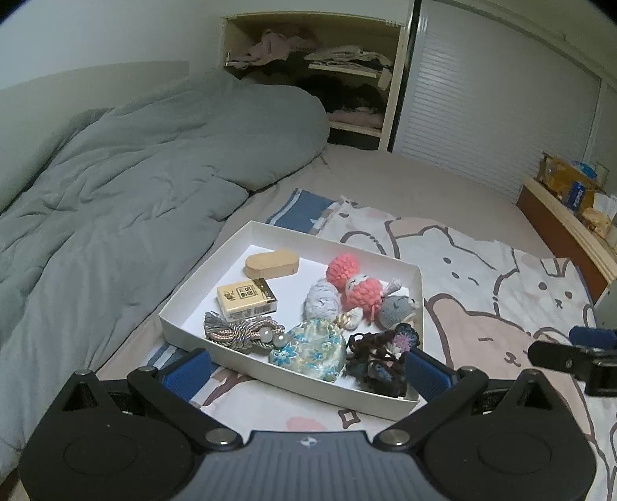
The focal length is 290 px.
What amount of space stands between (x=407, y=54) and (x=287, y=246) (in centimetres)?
102.4

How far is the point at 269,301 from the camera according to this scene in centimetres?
39.4

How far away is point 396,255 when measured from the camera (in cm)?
57.3

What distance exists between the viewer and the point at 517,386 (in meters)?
0.07

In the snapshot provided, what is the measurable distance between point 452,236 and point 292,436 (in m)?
0.71

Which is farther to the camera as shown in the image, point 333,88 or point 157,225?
point 333,88

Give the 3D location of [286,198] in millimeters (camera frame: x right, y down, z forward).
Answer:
(-56, -133, 746)

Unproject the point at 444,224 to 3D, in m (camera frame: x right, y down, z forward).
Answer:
(0.367, -0.078, 0.741)

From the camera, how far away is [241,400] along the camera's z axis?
27.9cm

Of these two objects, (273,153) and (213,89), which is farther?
(213,89)

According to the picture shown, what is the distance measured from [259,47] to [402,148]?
31.61 inches

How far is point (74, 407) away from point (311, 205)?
2.224 feet

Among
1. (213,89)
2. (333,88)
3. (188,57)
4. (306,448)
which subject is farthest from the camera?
(333,88)

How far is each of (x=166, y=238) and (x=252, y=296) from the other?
190 millimetres

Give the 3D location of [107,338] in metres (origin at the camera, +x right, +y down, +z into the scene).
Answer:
(-0.265, 0.108, 0.308)

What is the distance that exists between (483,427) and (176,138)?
2.780 ft

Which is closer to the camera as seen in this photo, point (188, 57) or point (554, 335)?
point (554, 335)

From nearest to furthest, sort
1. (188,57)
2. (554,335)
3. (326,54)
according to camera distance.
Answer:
(554,335) → (188,57) → (326,54)

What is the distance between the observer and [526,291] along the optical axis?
1.733 ft

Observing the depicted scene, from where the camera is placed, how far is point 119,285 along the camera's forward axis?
13.60 inches

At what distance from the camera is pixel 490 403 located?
0.08 meters

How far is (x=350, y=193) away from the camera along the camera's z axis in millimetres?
827

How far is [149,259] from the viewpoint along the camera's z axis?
1.337 ft
